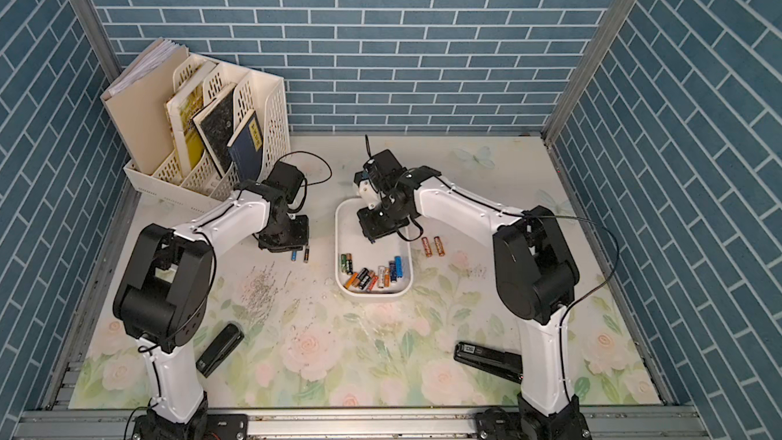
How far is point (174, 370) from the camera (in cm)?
56.5
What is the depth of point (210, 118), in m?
0.98
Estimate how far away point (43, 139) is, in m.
0.83
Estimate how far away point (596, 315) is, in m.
0.91
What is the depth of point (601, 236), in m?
1.06
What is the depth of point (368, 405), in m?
0.79
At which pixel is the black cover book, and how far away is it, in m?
(214, 124), 0.993 m
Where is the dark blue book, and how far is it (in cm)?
(248, 145), 104.2 cm
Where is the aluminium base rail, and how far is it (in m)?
(37, 439), 0.760 m
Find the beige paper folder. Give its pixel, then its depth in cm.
(136, 98), 90.6 cm
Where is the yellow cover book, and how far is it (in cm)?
(188, 142), 99.6 cm
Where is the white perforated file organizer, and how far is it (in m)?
(228, 120), 1.019 m
